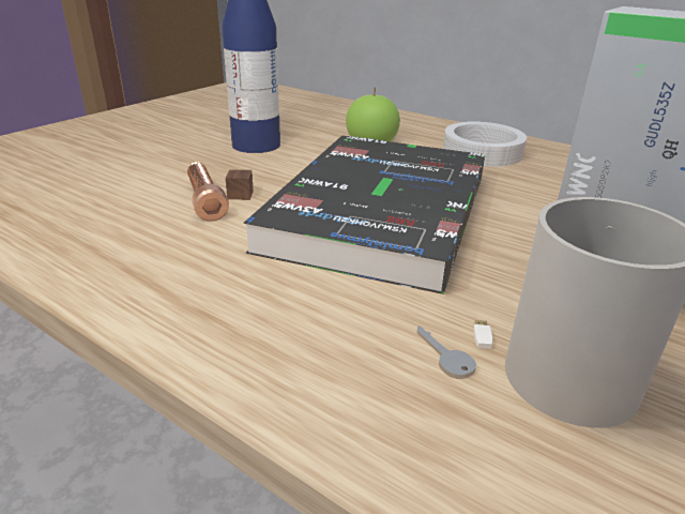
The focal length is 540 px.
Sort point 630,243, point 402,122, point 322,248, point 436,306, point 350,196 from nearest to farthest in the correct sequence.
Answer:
point 630,243, point 436,306, point 322,248, point 350,196, point 402,122

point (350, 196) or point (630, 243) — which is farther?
point (350, 196)

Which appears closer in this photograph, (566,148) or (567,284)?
(567,284)

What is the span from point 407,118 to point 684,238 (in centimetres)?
55.2

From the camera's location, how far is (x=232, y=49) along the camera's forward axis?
58.7 centimetres

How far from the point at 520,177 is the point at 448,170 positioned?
11.4 centimetres

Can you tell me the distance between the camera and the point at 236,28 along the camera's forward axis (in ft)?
1.881

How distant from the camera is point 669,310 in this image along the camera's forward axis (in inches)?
9.98

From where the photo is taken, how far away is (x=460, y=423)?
0.290 m

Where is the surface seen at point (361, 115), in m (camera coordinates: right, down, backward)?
(0.022, -0.167, -0.632)

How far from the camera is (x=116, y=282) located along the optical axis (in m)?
0.399

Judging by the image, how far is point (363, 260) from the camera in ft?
1.334

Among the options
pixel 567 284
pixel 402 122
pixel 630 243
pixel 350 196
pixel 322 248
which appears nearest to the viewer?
pixel 567 284

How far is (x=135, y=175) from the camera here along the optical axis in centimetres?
57.6

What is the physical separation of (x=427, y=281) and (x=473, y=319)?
0.046 m

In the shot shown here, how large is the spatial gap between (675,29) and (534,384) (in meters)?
0.225

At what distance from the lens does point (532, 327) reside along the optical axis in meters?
0.287

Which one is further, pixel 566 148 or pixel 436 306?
pixel 566 148

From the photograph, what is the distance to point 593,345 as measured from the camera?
0.866ft

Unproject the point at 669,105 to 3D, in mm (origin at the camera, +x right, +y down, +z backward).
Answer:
(203, -94, -333)

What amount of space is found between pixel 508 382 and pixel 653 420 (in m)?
0.077

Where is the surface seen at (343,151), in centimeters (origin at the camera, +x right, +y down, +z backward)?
(0.1, -11.2, -57.2)

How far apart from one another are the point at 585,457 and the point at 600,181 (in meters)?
0.195
